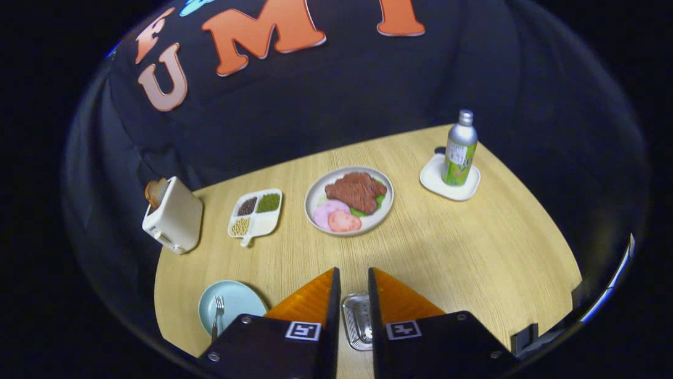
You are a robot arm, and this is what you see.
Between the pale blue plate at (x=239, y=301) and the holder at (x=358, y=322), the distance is twenty-six centimetres.
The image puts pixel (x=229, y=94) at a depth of fifty-four centimetres.
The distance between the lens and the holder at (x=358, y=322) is twenty-six centimetres.
